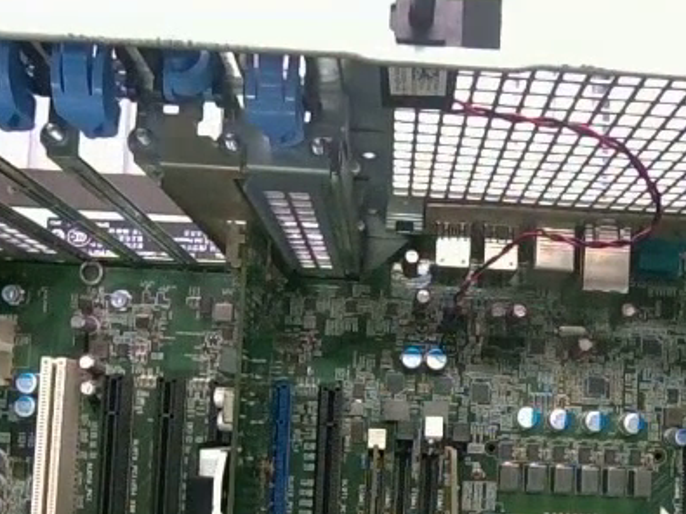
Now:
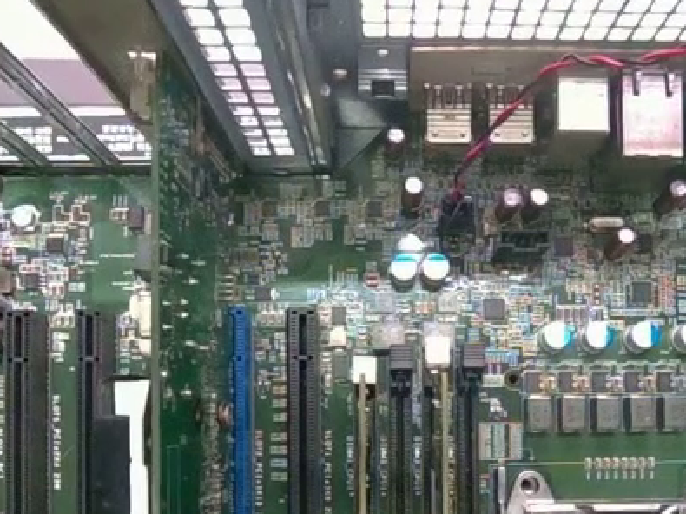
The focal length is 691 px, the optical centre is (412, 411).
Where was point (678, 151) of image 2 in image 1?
[624, 289]
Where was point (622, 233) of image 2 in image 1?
[582, 342]
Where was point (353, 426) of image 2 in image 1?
[366, 479]
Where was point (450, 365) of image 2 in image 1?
[443, 437]
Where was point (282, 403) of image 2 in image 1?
[311, 456]
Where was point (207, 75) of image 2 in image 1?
[279, 232]
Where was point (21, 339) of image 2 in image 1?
[115, 397]
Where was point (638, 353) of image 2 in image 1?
[590, 433]
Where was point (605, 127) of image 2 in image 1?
[570, 268]
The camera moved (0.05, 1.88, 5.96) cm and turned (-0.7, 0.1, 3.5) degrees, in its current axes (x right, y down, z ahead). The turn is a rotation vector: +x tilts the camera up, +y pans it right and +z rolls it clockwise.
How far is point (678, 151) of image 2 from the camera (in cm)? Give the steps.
In image 1: (624, 289)
Lens distortion: small
Without the rotation = (624, 289) rotated by (0.7, -0.1, -3.5) degrees = (615, 268)
Shift in y = 268 − 151 = 117 px
Pixels from centre = 268 − 411 = -143 px
Depth = (focal length × move down − pixels from centre × move ahead) ÷ shift = (691 × 1.88 − (-143) × 5.96) ÷ 117 = (1299.08 − (-852.28)) ÷ 117 = 2151.36 ÷ 117 = 18.4 cm
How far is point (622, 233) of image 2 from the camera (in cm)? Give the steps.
In image 1: (582, 342)
Lens distortion: small
Without the rotation = (582, 342) rotated by (0.7, -0.1, -3.5) degrees = (576, 323)
Shift in y = 323 − 233 = 90 px
Pixels from centre = 323 − 411 = -88 px
Depth = (focal length × move down − pixels from centre × move ahead) ÷ shift = (691 × 1.88 − (-88) × 5.96) ÷ 90 = (1299.08 − (-524.48)) ÷ 90 = 1823.56 ÷ 90 = 20.3 cm
